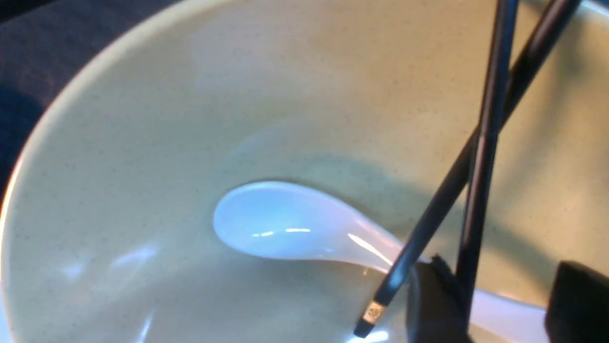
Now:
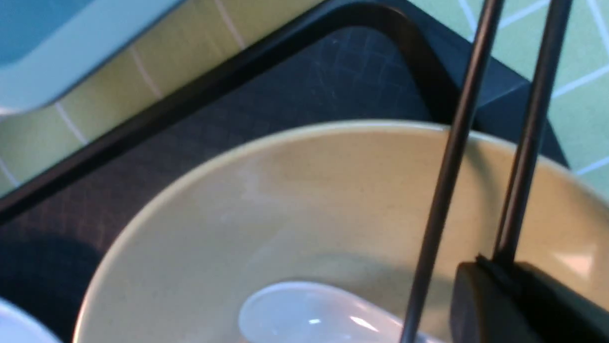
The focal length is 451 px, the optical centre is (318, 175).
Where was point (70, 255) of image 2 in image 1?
[9, 110]
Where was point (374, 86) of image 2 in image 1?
out of view
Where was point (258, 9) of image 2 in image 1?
out of view
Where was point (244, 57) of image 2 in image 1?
out of view
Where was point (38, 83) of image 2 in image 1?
out of view
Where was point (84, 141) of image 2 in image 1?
out of view
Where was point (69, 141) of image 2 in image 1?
out of view
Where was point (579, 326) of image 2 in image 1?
on the gripper
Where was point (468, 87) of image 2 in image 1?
out of view
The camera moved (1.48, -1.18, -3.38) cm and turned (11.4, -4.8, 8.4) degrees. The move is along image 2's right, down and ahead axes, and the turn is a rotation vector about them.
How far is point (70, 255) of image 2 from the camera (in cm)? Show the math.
Match in image 1: (9, 110)
Lens distortion: small
Corrected for the turn = (9, 110) rotated by (-11.4, 4.8, -8.4) degrees = (62, 242)
Parallax in y = 242 - 255 = -13 px
Pixels from centre = 242 - 175 = 67 px
Depth = (focal length * move down - pixels from centre * move ahead) / parallax = (451 * (-1.18) - 67 * (-3.38)) / (-13) = (-532.18 - (-226.46)) / (-13) = -305.72 / (-13) = 23.5 cm
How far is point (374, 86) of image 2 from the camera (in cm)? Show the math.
Match in image 1: out of view, so can't triangulate
Depth ≈ 20.3 cm
